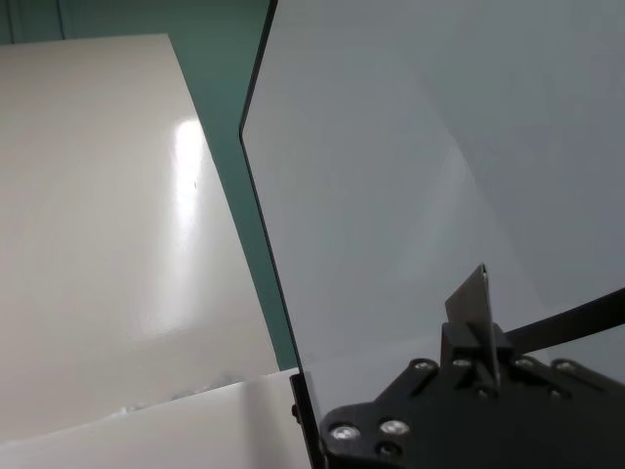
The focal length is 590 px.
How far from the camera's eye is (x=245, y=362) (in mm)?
1206

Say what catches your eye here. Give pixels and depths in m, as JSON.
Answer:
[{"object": "poster", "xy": [381, 195], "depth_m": 0.526}]

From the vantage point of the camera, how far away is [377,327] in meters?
0.57

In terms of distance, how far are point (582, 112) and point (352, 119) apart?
27.1cm

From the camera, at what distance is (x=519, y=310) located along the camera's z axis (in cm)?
38.8

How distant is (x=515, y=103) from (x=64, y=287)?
1086 mm

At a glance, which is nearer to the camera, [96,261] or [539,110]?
[539,110]

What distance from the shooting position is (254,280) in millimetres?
1465

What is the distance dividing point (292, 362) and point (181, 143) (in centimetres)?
63.9

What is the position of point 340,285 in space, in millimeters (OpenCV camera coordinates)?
(20, 48, 650)

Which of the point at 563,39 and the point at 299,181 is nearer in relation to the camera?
the point at 563,39

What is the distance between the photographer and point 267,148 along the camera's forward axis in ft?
2.74

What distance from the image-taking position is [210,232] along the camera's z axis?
138.2 centimetres

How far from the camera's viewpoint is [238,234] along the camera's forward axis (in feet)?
5.06

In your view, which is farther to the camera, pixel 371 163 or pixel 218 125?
pixel 218 125

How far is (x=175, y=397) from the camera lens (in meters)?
1.12

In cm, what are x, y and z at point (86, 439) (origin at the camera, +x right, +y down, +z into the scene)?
(-38.0, 31.7, 96.3)

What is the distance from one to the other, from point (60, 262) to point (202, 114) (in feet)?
2.15
